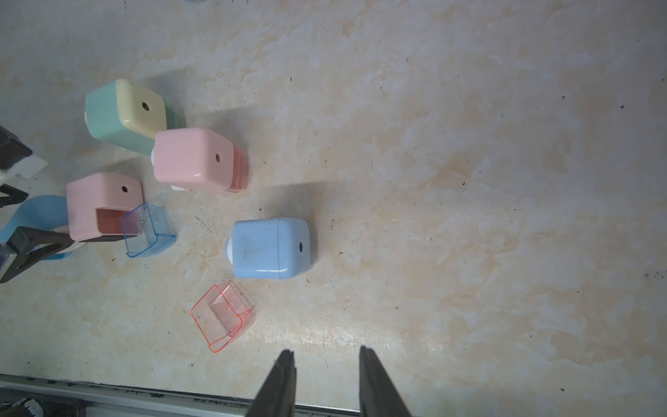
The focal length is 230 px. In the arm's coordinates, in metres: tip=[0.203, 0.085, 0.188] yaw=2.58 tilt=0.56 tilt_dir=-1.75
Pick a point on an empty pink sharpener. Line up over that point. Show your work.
Empty pink sharpener: at (103, 203)
Where the gripper would land: (365, 276)
Offset right in the image: about -0.316 m
Offset up in the image: about 0.079 m
Image right, in the arm's axes = (cos(yaw), sin(yaw)) = (cos(2.58), sin(2.58)) = (-0.846, 0.533)
Image up, in the arm's axes = (-sin(yaw), cos(yaw)) = (-0.533, -0.846)
Move = offset right * image right + offset up * image up = -0.316 * (-0.846, 0.533) + 0.079 * (-0.533, -0.846) = (0.225, -0.235) m
Goal = tip + move = (0.203, 0.085) + (0.225, -0.235) = (0.428, -0.150) m
Distance to move = sqrt(0.225^2 + (-0.235)^2) = 0.325 m
Already lined up (within 0.02 m)? 0.325 >= 0.02, so no
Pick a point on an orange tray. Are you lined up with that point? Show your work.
Orange tray: at (222, 315)
Where the gripper would land: (365, 276)
Offset right in the image: about -0.186 m
Offset up in the image: about -0.056 m
Image right, in the arm's axes = (cos(yaw), sin(yaw)) = (cos(2.58), sin(2.58)) = (-0.846, 0.533)
Image up, in the arm's axes = (-sin(yaw), cos(yaw)) = (-0.533, -0.846)
Move = offset right * image right + offset up * image up = -0.186 * (-0.846, 0.533) + (-0.056) * (-0.533, -0.846) = (0.187, -0.052) m
Goal = tip + move = (0.203, 0.085) + (0.187, -0.052) = (0.390, 0.033) m
Distance to move = sqrt(0.187^2 + (-0.052)^2) = 0.194 m
Lined up (within 0.02 m)? 0.194 >= 0.02, so no
